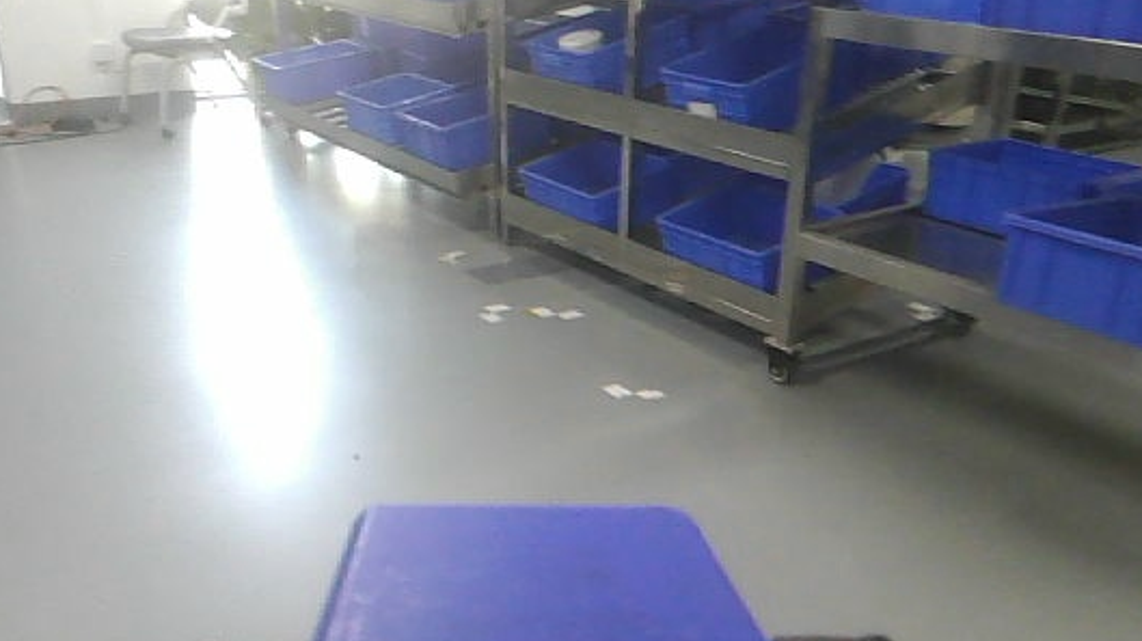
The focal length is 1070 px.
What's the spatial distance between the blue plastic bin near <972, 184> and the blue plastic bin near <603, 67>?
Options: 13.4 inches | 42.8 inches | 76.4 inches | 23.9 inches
42.8 inches
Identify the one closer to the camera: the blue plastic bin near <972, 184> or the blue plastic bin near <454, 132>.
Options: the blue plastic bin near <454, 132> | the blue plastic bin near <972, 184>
the blue plastic bin near <972, 184>
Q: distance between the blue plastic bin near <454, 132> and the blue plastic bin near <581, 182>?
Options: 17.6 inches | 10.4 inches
17.6 inches
